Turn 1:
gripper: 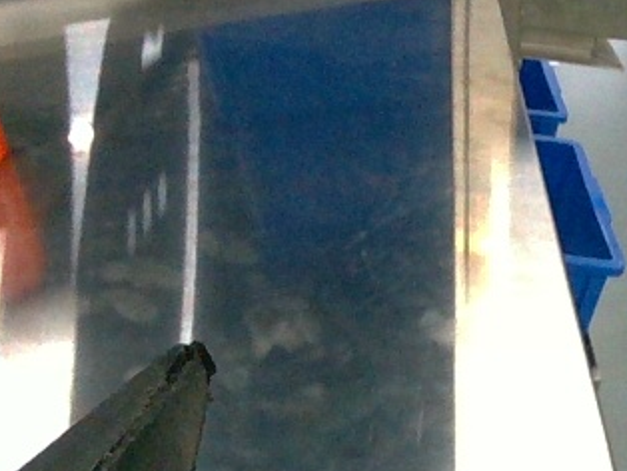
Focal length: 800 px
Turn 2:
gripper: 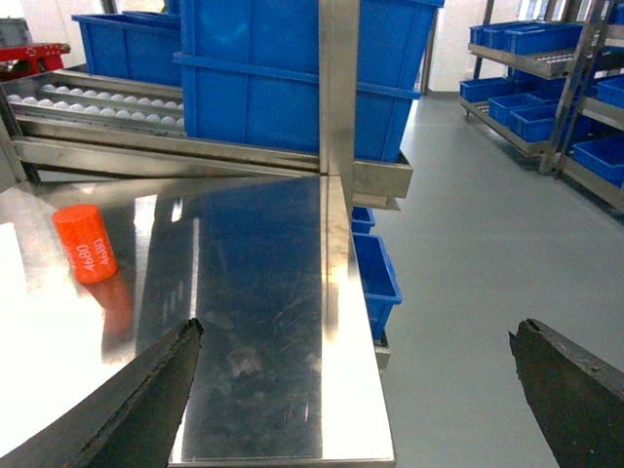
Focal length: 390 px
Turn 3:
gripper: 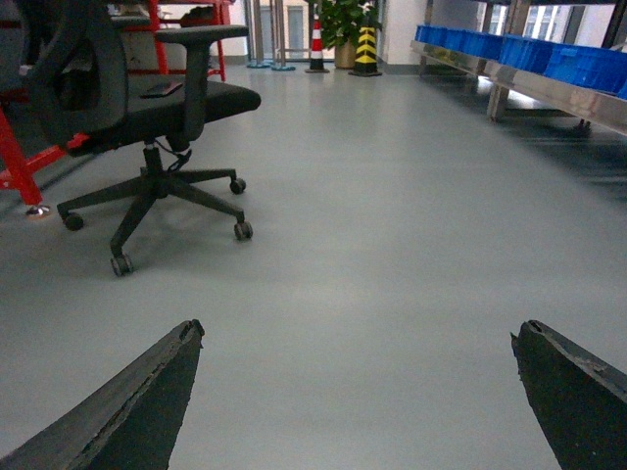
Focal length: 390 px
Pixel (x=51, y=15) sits 0.999 metres from the camera.
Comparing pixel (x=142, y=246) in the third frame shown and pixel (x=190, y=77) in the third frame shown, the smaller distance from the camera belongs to pixel (x=190, y=77) in the third frame shown.
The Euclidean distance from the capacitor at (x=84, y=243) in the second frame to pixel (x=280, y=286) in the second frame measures 0.226 metres.
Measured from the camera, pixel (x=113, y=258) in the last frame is 1.080 metres away.
